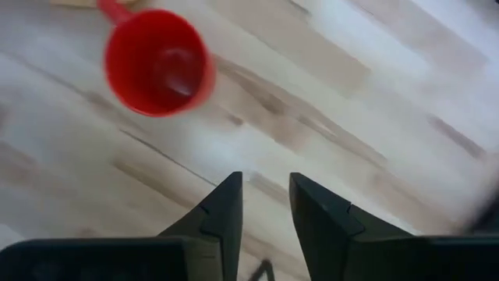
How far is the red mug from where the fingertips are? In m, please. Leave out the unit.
0.235
